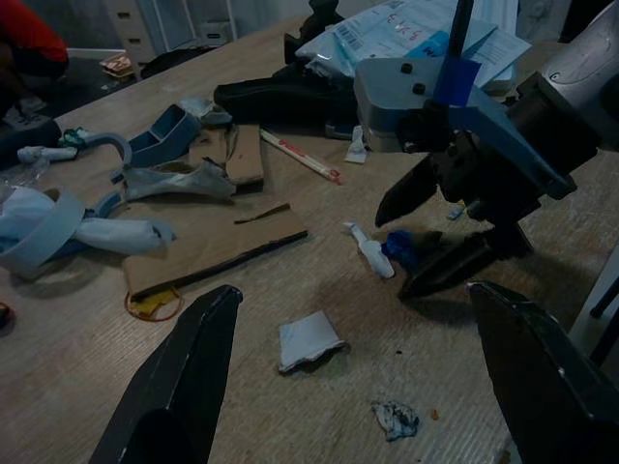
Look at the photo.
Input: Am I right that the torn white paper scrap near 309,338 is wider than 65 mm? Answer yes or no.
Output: No
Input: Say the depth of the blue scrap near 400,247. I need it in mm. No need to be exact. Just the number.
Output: 289
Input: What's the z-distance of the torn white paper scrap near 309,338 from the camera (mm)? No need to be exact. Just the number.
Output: 251
